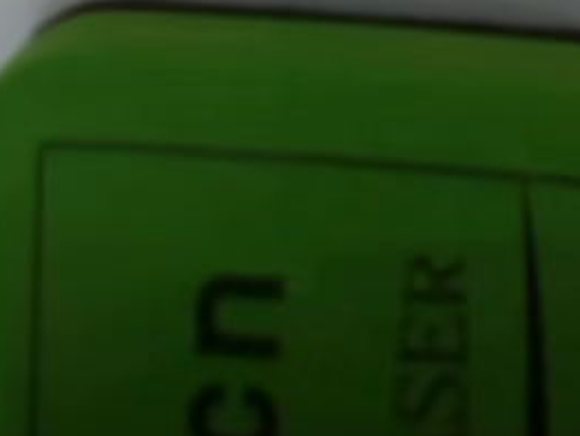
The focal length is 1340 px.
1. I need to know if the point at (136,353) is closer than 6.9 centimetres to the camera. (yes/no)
No
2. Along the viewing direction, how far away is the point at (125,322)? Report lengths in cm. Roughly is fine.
9
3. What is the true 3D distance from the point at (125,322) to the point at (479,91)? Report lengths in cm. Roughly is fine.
3
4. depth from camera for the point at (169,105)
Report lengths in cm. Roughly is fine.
9
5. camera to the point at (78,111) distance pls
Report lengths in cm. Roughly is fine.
9
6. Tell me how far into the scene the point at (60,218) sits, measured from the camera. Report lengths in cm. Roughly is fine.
9
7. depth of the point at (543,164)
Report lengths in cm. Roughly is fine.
9
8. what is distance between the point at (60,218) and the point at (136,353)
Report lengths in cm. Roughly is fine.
1
